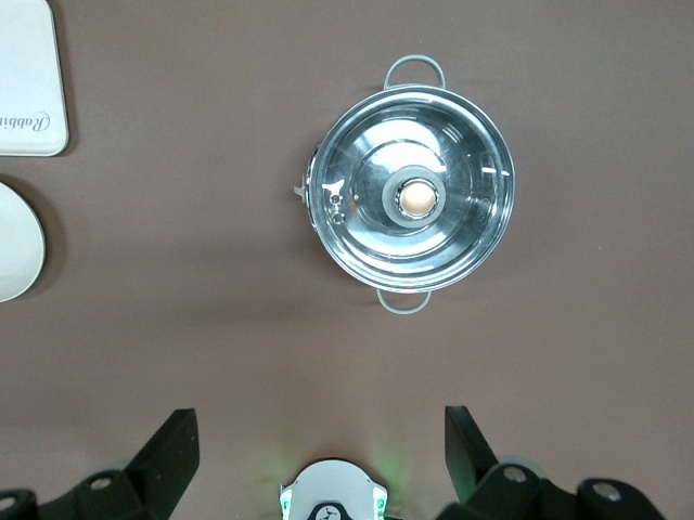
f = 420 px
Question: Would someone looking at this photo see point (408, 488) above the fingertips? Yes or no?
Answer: No

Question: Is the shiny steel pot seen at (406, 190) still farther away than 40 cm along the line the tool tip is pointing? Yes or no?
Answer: No

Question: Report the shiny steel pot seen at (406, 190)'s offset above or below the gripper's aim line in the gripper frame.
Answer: Up: 10.2 cm

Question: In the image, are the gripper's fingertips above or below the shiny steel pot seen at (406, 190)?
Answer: Below

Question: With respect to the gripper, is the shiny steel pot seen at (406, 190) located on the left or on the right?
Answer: Right

